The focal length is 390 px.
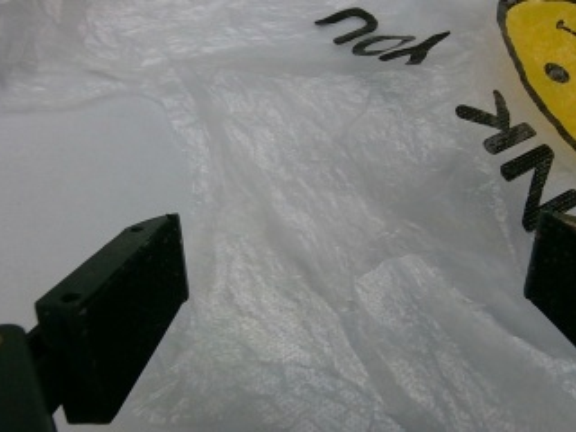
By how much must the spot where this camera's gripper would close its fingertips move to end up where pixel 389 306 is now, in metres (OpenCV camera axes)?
(0.016, 0.023, 0.015)

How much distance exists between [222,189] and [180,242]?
0.050 m

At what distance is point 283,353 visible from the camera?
12.1 centimetres

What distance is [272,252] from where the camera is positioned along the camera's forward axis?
13.7cm

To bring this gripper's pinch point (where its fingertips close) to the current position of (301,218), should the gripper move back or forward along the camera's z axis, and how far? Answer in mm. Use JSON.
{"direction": "forward", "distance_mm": 32}

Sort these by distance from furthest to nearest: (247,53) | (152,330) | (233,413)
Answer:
(247,53) > (233,413) > (152,330)

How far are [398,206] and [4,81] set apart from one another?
0.604 ft

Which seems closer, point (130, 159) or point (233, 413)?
point (233, 413)

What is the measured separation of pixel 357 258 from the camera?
134 mm

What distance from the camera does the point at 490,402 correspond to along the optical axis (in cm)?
11.1

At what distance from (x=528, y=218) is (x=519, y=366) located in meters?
0.054

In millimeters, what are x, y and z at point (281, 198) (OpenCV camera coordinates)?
(-2, -6, 148)

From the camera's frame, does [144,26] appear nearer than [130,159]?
No

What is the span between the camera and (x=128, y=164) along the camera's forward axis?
0.160 metres

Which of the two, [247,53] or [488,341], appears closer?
[488,341]

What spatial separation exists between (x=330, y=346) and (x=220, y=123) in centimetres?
10.1

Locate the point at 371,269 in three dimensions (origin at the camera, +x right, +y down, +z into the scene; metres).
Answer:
(0.029, 0.018, 0.133)

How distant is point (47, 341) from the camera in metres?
0.064

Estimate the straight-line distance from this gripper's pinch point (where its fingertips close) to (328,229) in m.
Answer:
0.029

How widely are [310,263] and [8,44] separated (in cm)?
18.6

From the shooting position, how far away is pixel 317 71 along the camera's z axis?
0.588ft

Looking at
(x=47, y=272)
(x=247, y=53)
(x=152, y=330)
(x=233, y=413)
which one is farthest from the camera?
(x=247, y=53)

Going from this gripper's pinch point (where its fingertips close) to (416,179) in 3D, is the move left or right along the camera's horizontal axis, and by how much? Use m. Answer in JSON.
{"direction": "right", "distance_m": 0.032}

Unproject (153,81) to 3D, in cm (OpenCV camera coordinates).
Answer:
(-6.0, -6.1, 18.1)

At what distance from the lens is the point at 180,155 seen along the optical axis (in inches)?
6.32

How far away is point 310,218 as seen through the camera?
14.3cm

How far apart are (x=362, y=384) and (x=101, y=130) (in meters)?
0.142
